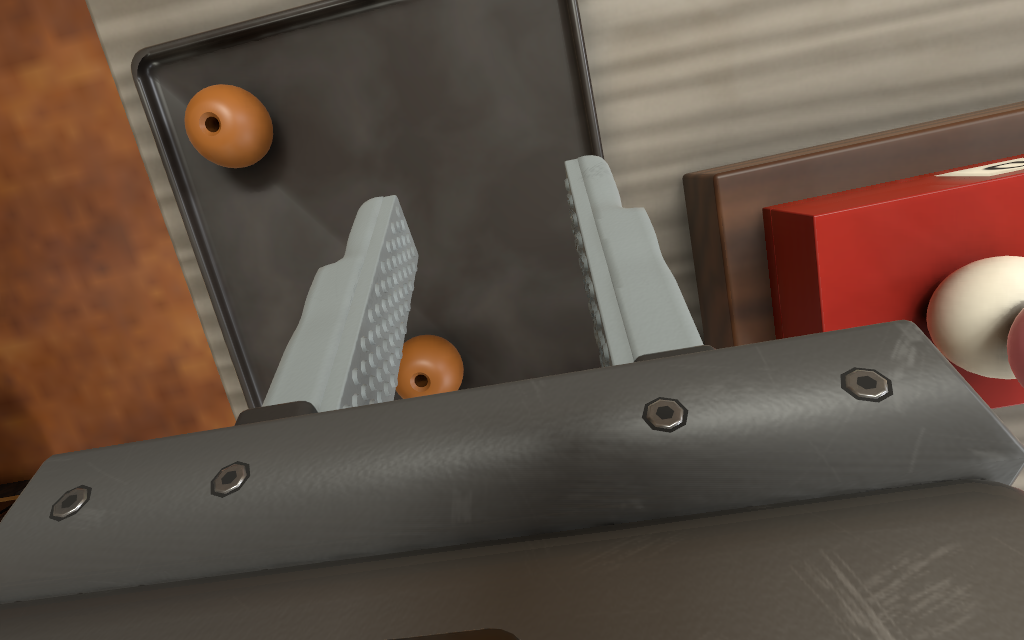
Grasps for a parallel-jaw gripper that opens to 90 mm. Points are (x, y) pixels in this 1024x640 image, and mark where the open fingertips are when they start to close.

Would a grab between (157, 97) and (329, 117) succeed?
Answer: Yes

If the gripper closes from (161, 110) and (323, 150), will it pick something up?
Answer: Yes

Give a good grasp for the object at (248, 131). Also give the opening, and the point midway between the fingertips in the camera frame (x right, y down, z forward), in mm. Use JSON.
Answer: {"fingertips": [[239, 192], [247, 62]], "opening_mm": 54, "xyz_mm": [-115, -82, 240]}

